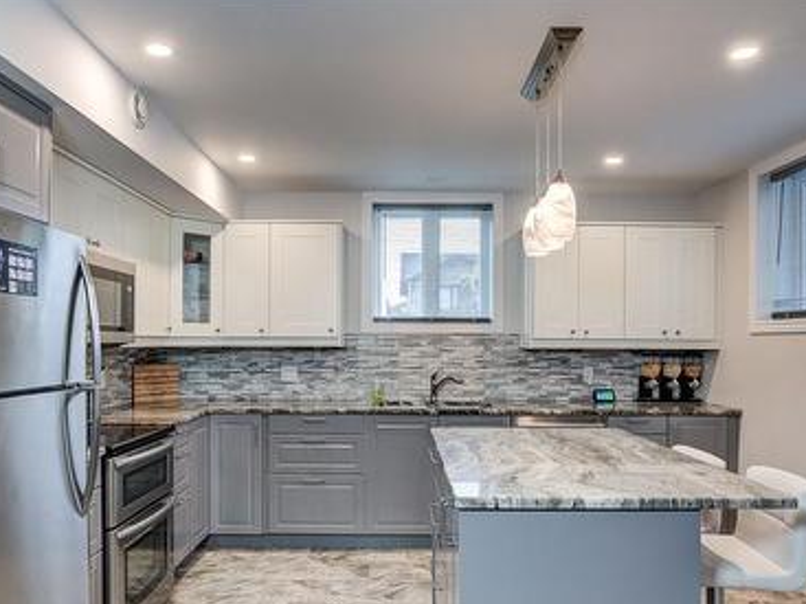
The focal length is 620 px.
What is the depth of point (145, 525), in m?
2.861
